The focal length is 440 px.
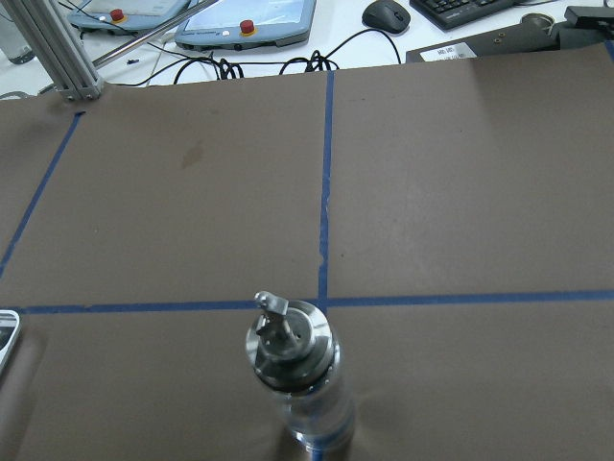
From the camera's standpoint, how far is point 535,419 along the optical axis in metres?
0.367

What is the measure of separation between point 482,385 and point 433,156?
0.283m

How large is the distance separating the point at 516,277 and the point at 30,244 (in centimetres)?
57.0

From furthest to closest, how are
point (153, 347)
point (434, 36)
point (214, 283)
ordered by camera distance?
1. point (434, 36)
2. point (214, 283)
3. point (153, 347)

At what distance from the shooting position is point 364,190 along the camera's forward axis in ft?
1.762

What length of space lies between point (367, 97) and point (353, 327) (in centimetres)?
35.3

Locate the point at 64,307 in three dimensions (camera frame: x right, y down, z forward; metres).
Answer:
(-0.271, 0.088, 0.493)

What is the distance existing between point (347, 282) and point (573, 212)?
0.843 feet

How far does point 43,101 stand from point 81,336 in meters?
0.470

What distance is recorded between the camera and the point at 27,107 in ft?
2.414

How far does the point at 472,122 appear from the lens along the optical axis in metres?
0.581

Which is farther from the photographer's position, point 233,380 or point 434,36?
point 434,36

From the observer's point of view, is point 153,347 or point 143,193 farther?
point 143,193

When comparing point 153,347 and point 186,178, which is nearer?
point 153,347

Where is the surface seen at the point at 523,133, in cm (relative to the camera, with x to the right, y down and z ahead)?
(27.1, -12.0, 55.8)

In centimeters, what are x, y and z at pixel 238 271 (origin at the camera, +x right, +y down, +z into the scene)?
(-7.7, 4.7, 49.2)

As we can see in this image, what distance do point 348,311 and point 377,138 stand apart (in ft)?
0.825

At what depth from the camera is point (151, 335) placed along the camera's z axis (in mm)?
459

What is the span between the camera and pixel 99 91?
71.3cm

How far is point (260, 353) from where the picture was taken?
0.858ft

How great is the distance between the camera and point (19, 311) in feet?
1.631

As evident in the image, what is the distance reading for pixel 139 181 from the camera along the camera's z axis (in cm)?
59.7

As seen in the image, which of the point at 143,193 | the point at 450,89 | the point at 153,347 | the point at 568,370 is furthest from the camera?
the point at 450,89
